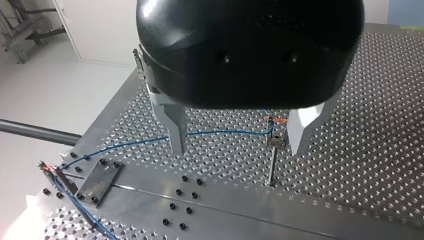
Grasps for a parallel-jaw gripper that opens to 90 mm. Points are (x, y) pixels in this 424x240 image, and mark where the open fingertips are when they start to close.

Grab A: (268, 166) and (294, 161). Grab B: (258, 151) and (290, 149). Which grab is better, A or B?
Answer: B

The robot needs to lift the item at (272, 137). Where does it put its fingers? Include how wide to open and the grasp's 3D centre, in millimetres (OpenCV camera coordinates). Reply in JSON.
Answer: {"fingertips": [[261, 141], [288, 158]], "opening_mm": 53, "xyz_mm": [97, 37, 489]}

